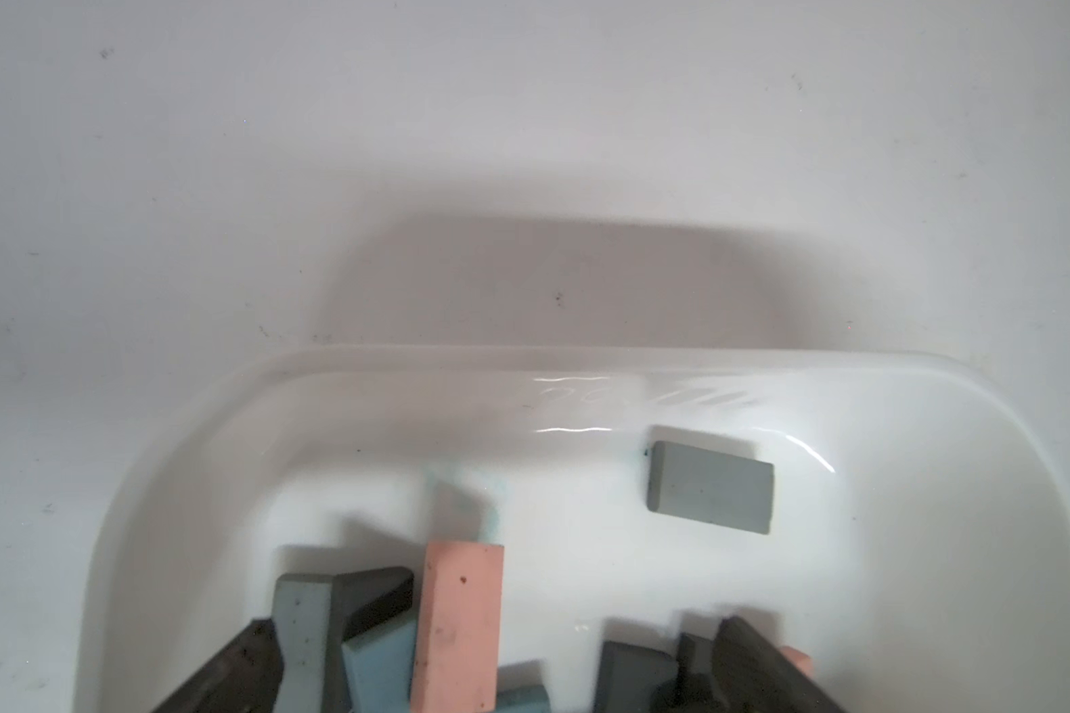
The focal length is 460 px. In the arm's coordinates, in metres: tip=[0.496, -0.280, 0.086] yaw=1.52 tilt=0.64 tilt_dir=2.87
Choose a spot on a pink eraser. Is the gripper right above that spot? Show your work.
Pink eraser: pixel (457, 632)
Where the gripper would land: (467, 582)
Error right in the picture ≈ -0.002 m
Error up in the picture ≈ -0.013 m
Picture right, in the arm's axes = (cos(yaw), sin(yaw)) = (cos(1.52), sin(1.52)) = (0.051, 0.999)
Picture up, in the arm's axes = (-sin(yaw), cos(yaw)) = (-0.999, 0.051)
Move = error right × picture right + error up × picture up = -0.002 × (0.051, 0.999) + (-0.013) × (-0.999, 0.051) = (0.013, -0.003) m
Target = tip + move = (0.496, -0.280) + (0.013, -0.003) = (0.509, -0.283) m
Distance to move = √(0.013² + (-0.003)²) = 0.013 m
Lined up (within 0.02 m)? 0.013 < 0.02, so yes
